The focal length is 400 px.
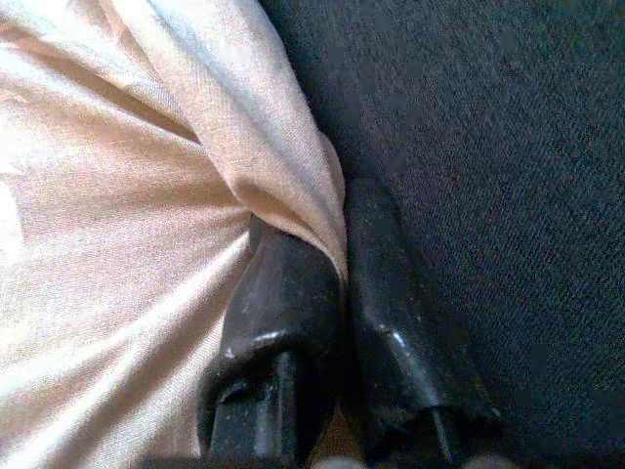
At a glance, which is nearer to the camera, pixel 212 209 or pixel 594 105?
pixel 594 105

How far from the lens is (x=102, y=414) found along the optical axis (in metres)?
0.078

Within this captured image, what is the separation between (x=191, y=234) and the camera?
3.65 inches

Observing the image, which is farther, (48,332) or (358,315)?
(48,332)

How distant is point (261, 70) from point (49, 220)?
65 millimetres

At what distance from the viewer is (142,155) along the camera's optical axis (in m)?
0.094

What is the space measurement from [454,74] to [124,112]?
2.95 inches

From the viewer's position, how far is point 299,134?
0.244 feet

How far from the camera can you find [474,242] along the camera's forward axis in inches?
3.33

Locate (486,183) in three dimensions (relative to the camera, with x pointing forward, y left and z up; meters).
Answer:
(0.081, -0.037, 0.010)

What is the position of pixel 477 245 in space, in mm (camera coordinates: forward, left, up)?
(85, -36, -3)

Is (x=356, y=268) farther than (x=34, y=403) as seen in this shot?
No

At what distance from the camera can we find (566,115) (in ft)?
0.240

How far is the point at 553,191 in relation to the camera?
7.7 cm

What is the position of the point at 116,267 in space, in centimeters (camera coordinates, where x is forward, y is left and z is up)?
(9.3, 4.6, -0.9)

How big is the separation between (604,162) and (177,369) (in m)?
0.091

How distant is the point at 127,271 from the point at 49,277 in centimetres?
2.0

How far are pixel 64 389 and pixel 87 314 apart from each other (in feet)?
0.052

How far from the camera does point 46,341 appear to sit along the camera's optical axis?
0.088 metres

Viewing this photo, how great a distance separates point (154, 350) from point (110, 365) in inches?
0.40

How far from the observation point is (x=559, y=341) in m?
0.084
